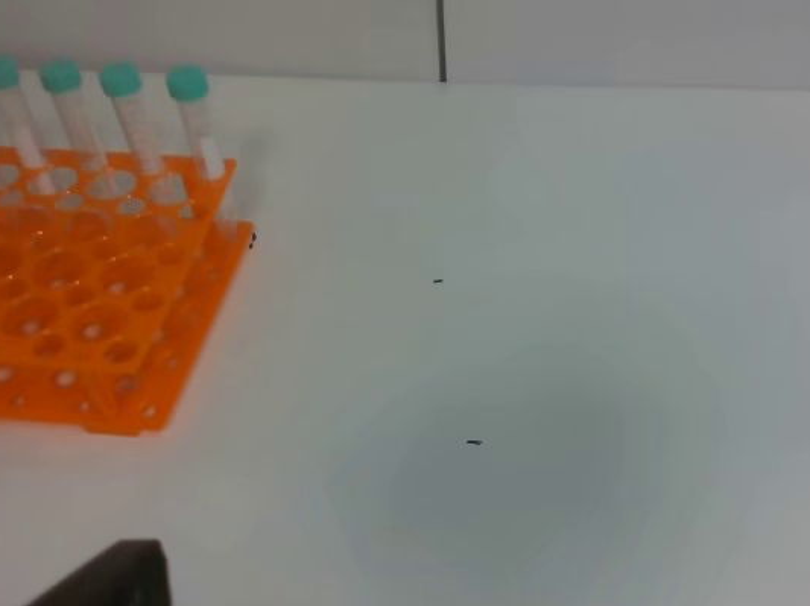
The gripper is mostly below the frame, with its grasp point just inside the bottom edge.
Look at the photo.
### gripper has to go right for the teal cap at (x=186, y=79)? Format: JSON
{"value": false}

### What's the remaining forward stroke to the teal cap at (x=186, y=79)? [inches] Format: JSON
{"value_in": 15.9}

